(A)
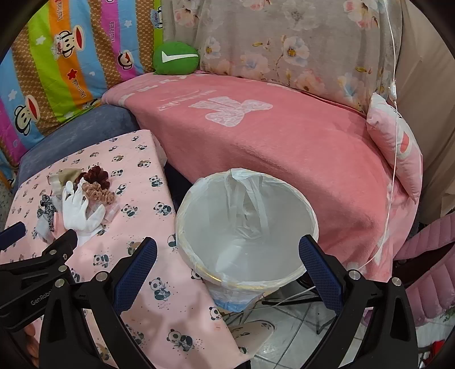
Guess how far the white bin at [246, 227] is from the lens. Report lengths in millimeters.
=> 481
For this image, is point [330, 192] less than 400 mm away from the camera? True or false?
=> true
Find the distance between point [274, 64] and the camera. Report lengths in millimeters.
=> 774
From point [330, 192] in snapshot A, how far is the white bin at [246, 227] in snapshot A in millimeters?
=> 246
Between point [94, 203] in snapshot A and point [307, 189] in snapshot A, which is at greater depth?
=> point [307, 189] in snapshot A
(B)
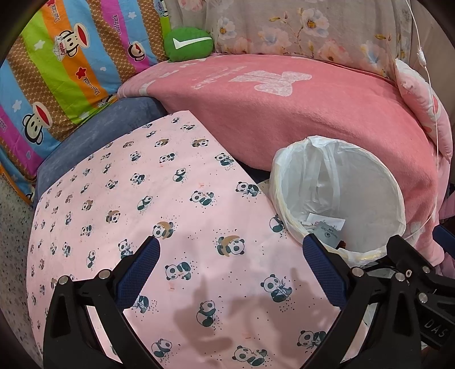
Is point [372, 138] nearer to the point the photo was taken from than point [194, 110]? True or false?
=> true
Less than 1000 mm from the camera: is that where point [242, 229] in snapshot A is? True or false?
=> true
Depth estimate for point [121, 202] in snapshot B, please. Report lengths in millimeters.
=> 274
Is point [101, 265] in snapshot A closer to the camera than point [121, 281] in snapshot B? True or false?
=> false
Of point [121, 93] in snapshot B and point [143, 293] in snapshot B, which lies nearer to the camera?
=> point [143, 293] in snapshot B
